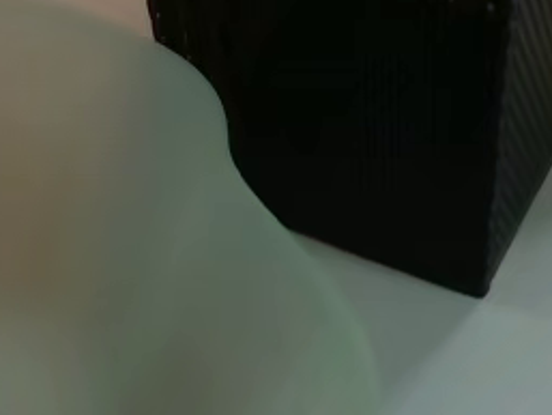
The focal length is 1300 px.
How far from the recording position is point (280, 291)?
0.681 ft

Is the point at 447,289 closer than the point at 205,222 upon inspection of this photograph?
No

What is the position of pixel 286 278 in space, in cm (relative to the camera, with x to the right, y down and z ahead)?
(0.2, 1.1, 20.7)

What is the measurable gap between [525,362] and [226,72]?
0.268 ft

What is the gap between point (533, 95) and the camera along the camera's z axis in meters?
0.243

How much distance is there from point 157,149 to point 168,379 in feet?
0.134

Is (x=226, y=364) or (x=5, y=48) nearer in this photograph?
(x=226, y=364)

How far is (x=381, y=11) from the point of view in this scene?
21.9cm

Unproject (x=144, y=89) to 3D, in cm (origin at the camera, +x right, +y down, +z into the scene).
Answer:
(-2.3, -2.1, 23.7)

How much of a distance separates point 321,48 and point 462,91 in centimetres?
2.7

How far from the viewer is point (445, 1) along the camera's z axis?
0.688 ft

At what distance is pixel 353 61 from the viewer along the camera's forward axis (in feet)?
0.760

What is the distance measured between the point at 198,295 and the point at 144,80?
4.2 cm

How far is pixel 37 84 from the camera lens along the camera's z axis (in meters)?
0.250

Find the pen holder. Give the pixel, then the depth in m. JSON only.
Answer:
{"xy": [394, 13], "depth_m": 0.218}

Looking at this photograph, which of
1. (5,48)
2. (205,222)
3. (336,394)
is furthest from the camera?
(5,48)

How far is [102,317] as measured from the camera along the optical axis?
255 millimetres

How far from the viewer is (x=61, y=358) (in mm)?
262
